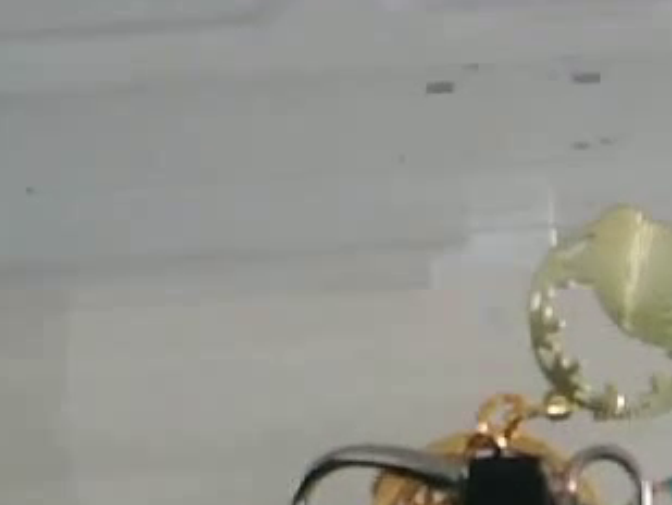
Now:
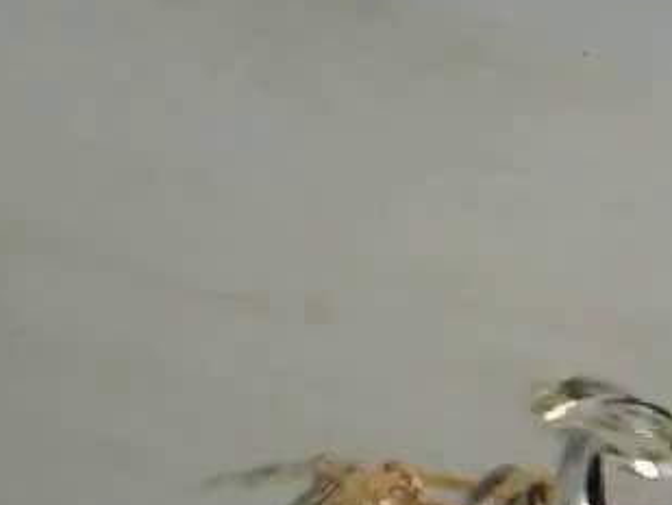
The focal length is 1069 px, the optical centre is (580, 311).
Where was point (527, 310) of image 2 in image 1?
out of view
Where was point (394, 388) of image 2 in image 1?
out of view
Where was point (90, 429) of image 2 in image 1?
out of view
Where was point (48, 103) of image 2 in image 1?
out of view
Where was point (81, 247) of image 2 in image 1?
out of view
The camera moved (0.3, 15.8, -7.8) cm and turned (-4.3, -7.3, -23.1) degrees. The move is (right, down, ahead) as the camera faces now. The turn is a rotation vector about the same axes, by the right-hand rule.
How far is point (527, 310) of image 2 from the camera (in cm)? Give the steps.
In image 1: out of view, so can't triangulate
Depth ≈ 29.1 cm
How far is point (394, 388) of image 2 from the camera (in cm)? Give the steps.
In image 1: out of view, so can't triangulate
Depth ≈ 29.5 cm
